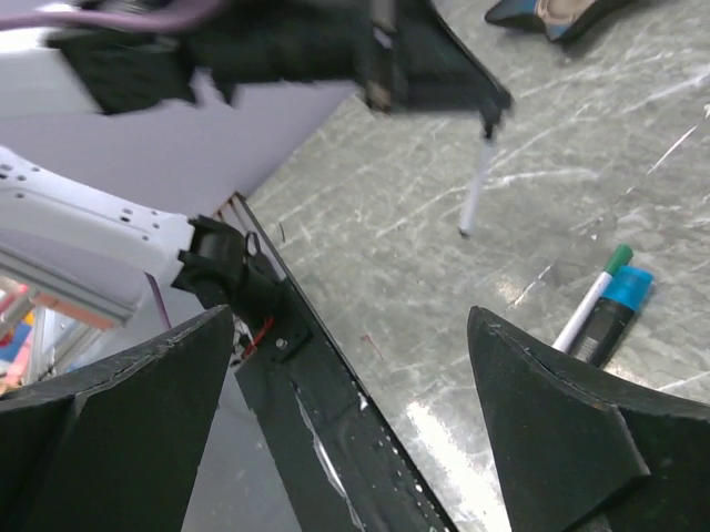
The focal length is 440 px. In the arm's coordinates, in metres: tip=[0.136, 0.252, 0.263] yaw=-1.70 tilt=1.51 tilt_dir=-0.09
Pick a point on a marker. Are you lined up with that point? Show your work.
Marker: at (622, 299)
Where the gripper would land if lowered vertically: (548, 457)
Error right in the image ≈ 0.083 m
Error up in the image ≈ 0.104 m
Image right, in the arm's axes = (cos(yaw), sin(yaw)) = (cos(-1.70), sin(-1.70)) = (-0.129, -0.992)
Image up, in the arm's axes = (-sin(yaw), cos(yaw)) = (0.992, -0.129)
Move = error right · image right + error up · image up = 0.083 · (-0.129, -0.992) + 0.104 · (0.992, -0.129) = (0.092, -0.096) m
Goal = tip + move = (0.136, 0.252) + (0.092, -0.096) = (0.228, 0.156) m
Length of the move = √(0.092² + (-0.096)²) = 0.133 m
Lined up (within 0.02 m)? 0.133 ≥ 0.02, so no
